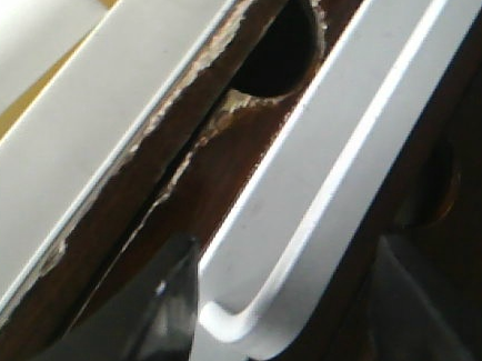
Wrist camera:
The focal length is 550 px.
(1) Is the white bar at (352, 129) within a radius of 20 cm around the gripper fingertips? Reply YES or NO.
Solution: YES
